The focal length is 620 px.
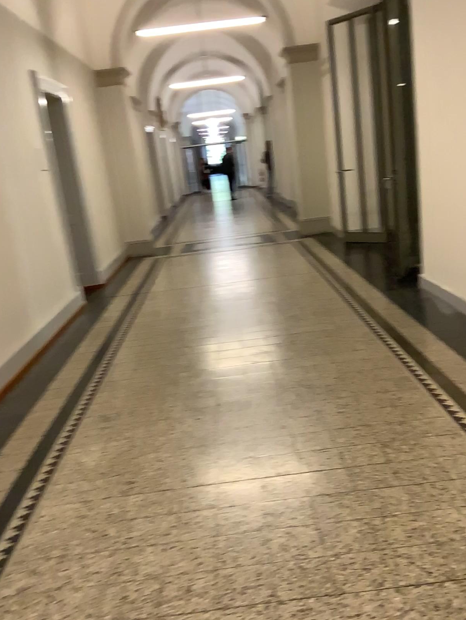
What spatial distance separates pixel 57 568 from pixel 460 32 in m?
4.19

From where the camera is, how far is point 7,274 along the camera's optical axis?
4.79 m

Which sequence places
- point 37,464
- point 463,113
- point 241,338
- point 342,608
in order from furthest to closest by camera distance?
point 241,338 > point 463,113 > point 37,464 > point 342,608

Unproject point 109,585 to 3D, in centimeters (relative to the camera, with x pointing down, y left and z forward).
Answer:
(99, 45, 223)

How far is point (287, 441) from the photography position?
313 centimetres

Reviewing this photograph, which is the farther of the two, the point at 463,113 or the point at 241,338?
the point at 241,338

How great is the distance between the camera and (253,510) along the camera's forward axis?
8.39ft

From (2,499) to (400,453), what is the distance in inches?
73.9

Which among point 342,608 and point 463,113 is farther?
point 463,113

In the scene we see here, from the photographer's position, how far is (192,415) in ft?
11.8

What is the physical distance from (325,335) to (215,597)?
290 centimetres

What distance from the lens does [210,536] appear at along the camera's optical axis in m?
2.42

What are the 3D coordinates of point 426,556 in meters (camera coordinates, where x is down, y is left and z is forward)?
(0.87, -0.68, 2.15)

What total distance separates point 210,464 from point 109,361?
1.98 meters

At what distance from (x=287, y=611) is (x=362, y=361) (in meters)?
2.35

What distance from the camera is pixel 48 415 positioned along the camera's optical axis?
3.83 metres

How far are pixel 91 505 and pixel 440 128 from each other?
3.83 meters

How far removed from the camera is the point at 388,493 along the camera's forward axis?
2551mm

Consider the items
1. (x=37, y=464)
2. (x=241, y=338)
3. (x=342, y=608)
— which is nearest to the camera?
(x=342, y=608)

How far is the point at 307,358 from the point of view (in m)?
4.33

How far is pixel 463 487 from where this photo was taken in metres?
2.53

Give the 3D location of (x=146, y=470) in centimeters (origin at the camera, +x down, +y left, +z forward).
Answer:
(78, 42, 301)
